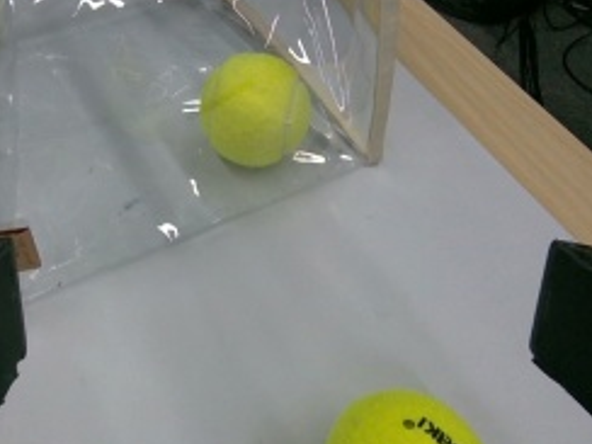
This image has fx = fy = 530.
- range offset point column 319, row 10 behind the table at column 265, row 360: 16.6 centimetres
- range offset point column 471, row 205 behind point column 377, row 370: 7.2 centimetres
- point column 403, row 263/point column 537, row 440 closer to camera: Point column 537, row 440
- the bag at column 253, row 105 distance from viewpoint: 29.0 centimetres
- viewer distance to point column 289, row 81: 30.1 centimetres
